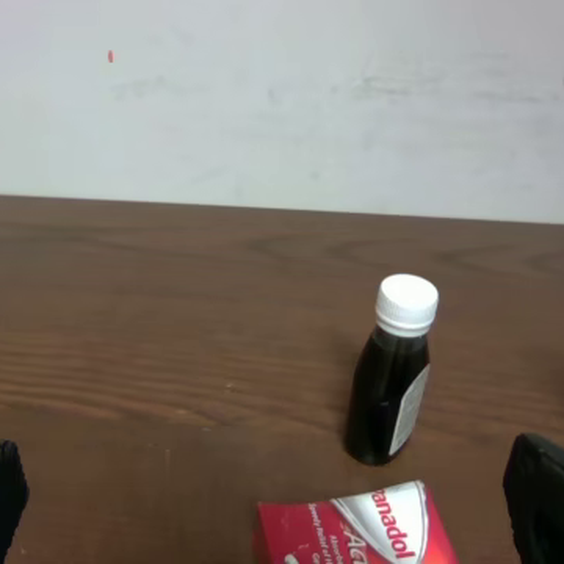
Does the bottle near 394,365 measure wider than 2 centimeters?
yes
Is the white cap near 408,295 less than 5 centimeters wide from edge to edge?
yes
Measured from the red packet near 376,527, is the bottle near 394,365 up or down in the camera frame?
up
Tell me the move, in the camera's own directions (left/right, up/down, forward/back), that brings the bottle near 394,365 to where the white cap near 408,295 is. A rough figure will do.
right: 0 centimeters, up: 4 centimeters and back: 1 centimeter
